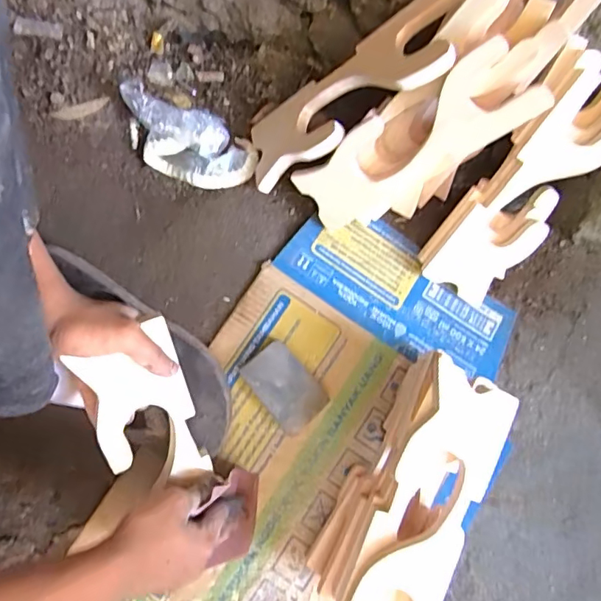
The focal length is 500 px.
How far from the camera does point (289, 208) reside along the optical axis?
53.2 centimetres

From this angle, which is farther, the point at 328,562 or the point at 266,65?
the point at 266,65

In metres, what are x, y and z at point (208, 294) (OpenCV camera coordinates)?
(-0.092, -0.006, 0.497)

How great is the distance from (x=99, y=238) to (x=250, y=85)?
0.226 meters

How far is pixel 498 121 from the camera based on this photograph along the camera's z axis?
420 mm

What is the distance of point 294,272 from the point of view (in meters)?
0.510

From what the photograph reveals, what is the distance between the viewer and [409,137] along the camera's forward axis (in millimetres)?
491

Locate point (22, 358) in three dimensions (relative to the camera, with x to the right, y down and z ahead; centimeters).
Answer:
(-15.4, 3.2, 27.4)

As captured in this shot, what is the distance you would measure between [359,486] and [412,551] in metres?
0.076

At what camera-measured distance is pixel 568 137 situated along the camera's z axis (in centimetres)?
44.8

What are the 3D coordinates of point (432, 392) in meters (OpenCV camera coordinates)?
(0.112, 0.078, 0.430)

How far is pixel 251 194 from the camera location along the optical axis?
52.8 centimetres

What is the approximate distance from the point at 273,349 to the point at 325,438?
10.5 cm

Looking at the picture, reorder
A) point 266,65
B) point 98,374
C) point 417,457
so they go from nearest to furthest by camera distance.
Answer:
point 98,374
point 417,457
point 266,65

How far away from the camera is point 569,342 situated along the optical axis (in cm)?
55.4

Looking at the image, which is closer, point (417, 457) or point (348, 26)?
point (417, 457)

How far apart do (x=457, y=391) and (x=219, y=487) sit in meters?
0.216

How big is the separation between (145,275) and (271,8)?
0.302m

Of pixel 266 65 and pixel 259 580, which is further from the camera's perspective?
pixel 266 65

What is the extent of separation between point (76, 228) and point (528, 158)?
0.435m

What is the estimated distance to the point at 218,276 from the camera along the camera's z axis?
19.76 inches

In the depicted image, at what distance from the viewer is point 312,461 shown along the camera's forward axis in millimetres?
499

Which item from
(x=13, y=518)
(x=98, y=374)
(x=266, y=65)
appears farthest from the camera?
(x=266, y=65)
